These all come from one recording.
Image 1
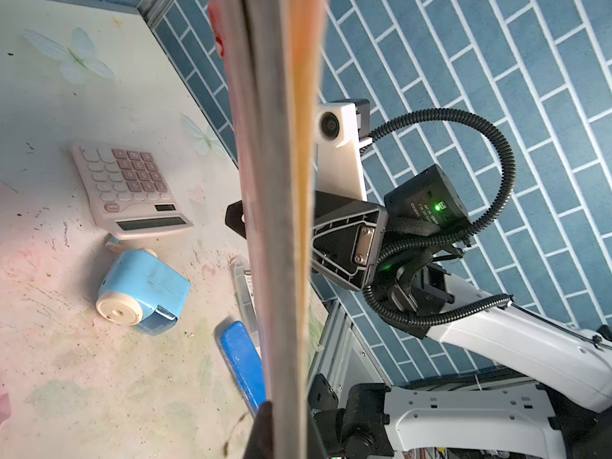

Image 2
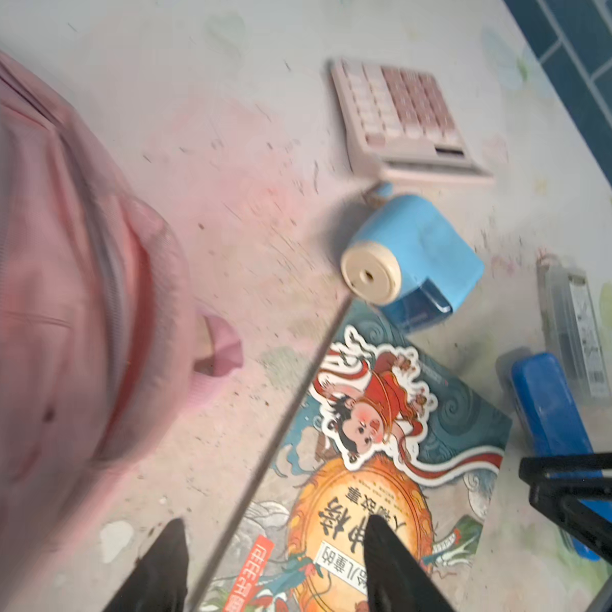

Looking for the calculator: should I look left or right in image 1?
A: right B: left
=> B
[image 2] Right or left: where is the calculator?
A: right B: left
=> A
